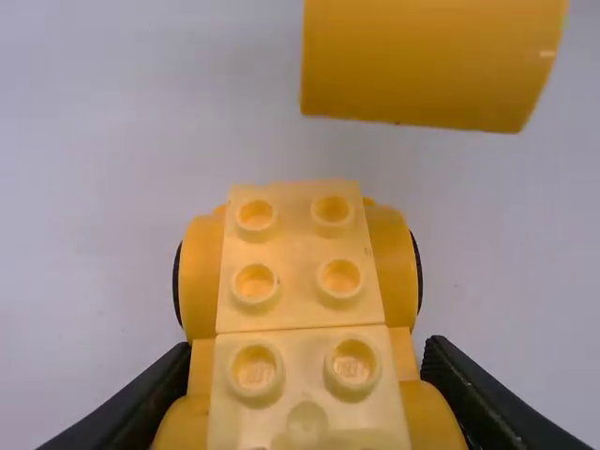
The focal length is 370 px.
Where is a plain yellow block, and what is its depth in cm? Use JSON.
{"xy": [422, 61], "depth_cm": 4.8}
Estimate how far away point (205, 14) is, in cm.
21.7
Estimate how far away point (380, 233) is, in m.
0.083
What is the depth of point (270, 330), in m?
0.063
